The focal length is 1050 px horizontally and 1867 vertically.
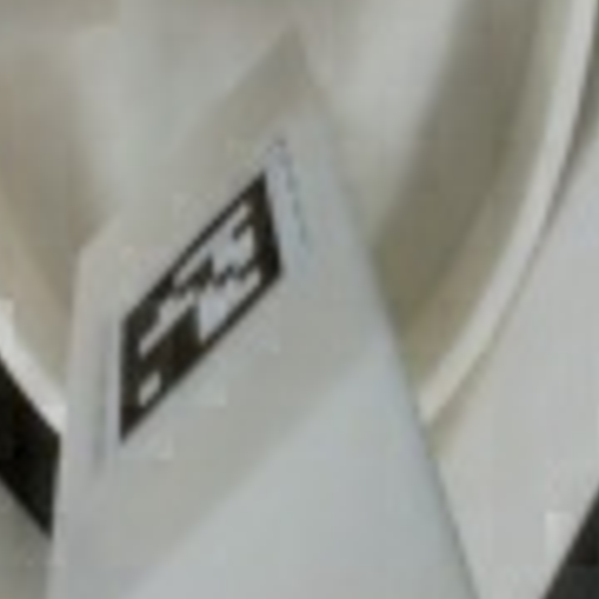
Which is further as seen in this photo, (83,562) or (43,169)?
(43,169)

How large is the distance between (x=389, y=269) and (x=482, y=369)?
2.3 cm

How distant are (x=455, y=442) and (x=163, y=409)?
0.213ft

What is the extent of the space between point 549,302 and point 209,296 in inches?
2.43

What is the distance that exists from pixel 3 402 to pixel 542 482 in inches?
3.78

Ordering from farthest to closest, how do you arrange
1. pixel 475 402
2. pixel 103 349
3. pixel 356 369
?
1. pixel 475 402
2. pixel 103 349
3. pixel 356 369

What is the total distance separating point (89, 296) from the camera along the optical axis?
138mm

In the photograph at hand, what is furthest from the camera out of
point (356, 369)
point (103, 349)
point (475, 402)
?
point (475, 402)

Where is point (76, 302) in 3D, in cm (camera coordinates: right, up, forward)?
(-3.0, 0.0, 14.0)

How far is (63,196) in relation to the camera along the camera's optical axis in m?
0.175

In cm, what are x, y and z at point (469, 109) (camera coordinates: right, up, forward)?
(2.7, 1.7, 17.2)

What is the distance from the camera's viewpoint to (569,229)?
15.5cm

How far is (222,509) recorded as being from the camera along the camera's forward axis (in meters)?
0.088

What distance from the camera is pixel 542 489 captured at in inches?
6.30

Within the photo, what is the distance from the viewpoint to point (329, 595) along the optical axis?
0.088 m

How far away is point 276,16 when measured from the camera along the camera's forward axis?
0.172 m

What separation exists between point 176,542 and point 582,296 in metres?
0.085

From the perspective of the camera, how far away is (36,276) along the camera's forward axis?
0.566 ft

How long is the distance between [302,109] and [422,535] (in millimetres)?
49

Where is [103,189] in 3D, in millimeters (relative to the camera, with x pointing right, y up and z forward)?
(-33, 10, 176)

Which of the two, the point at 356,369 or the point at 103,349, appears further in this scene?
the point at 103,349

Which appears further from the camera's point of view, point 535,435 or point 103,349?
point 535,435

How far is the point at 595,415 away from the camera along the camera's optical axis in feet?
0.519
